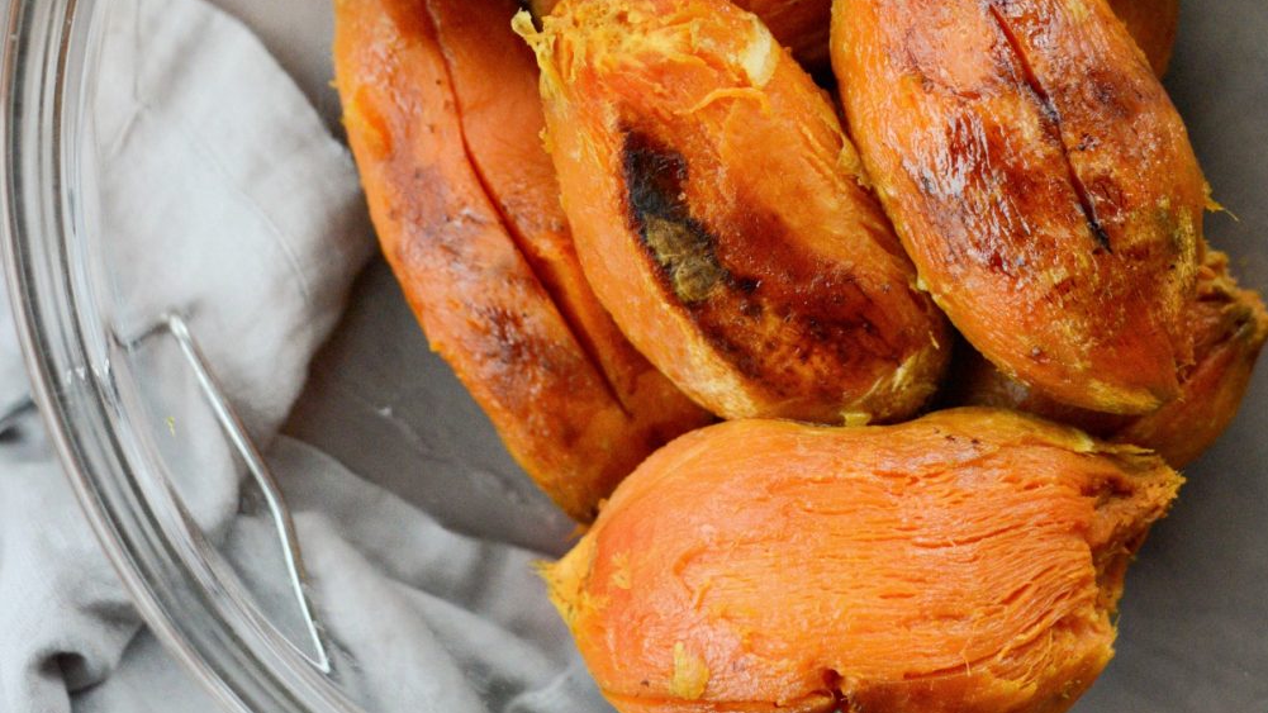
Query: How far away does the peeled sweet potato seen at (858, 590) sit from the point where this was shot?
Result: About 55.0cm
